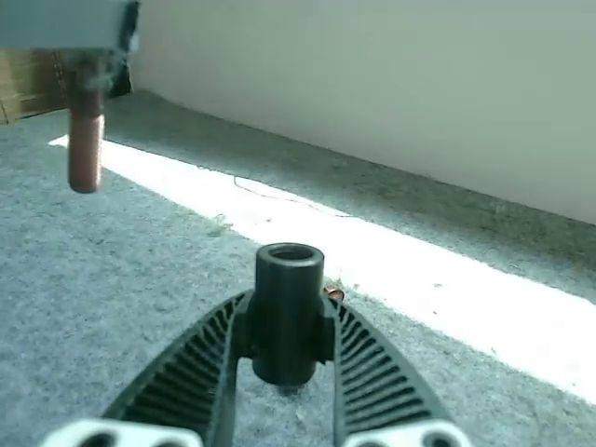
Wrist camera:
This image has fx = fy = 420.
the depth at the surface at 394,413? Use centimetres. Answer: The camera is 8.0 centimetres from the surface at 394,413.
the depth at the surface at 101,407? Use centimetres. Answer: The camera is 22.7 centimetres from the surface at 101,407.
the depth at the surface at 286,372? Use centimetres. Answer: The camera is 11.0 centimetres from the surface at 286,372.
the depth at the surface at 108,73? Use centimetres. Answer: The camera is 10.4 centimetres from the surface at 108,73.
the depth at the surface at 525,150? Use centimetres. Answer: The camera is 41.4 centimetres from the surface at 525,150.
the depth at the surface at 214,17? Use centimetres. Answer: The camera is 56.1 centimetres from the surface at 214,17.
